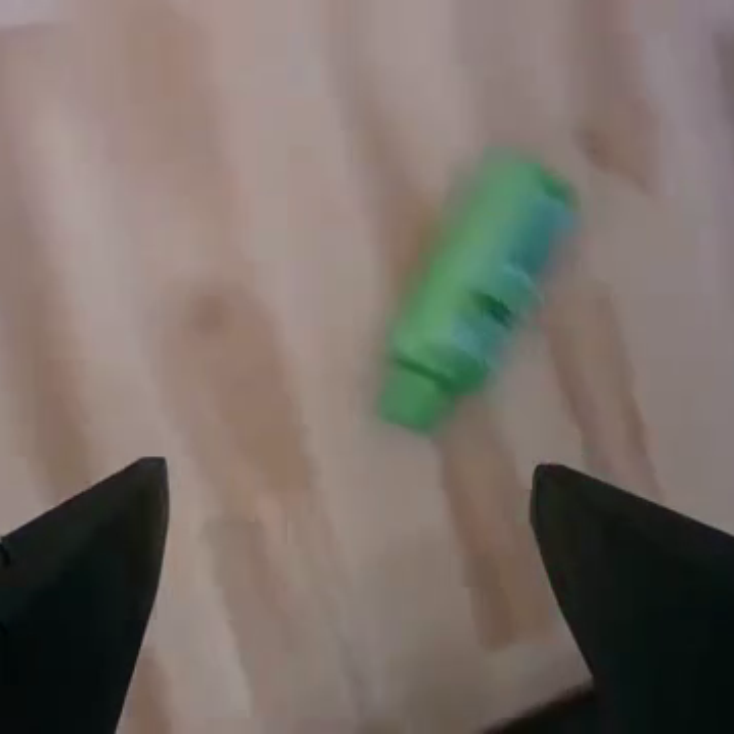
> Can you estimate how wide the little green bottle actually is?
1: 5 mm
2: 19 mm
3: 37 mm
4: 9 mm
3
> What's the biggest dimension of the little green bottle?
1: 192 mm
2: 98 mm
2
